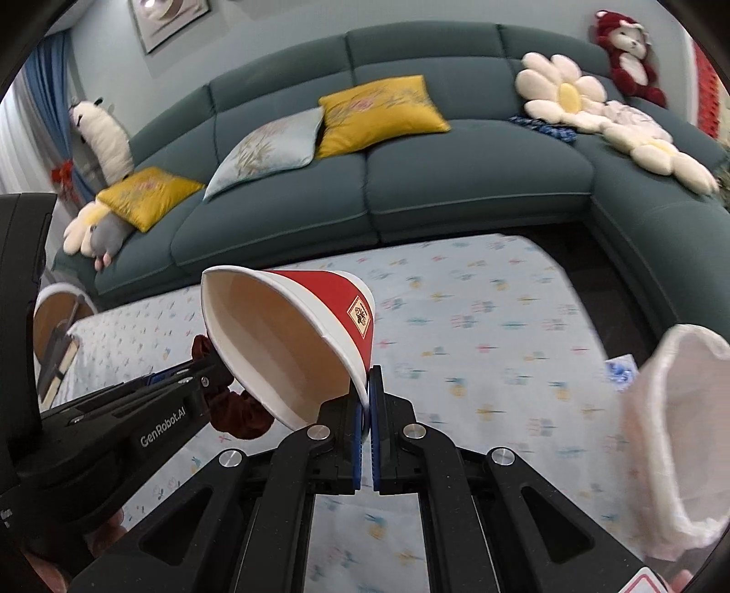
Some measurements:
Estimate the distance from the camera to the surface at (579, 377). (in centimeters) No need to be exact.
about 20 centimeters

Is distance camera to the surface at (306, 199) smaller than 140 centimeters?
yep

In the actual world, the surface at (210, 121) is how far from the surface at (555, 275), in centimeters? No need to be exact.
about 155 centimeters

camera distance: the surface at (224, 184) less than the surface at (446, 288)?
nope

Now determine: the surface at (555, 275) or the surface at (394, 470), which is farther from the camera?
the surface at (555, 275)

What depth would a depth sensor at the camera report for the surface at (210, 121), in centimeters? No need to be exact.
about 104 centimeters

